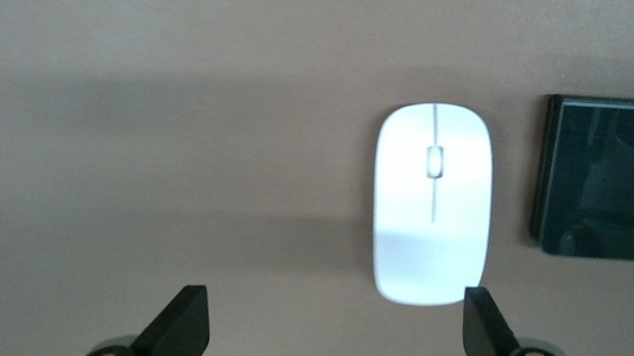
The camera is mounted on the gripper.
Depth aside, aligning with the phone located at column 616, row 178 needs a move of 140 mm to the right and 41 mm up.
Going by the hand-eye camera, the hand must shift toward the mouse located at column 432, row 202 up.
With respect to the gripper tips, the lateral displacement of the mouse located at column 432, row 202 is 45 mm to the right.
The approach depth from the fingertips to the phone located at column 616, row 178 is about 61 mm.
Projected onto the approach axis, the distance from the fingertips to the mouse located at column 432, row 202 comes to 56 mm.
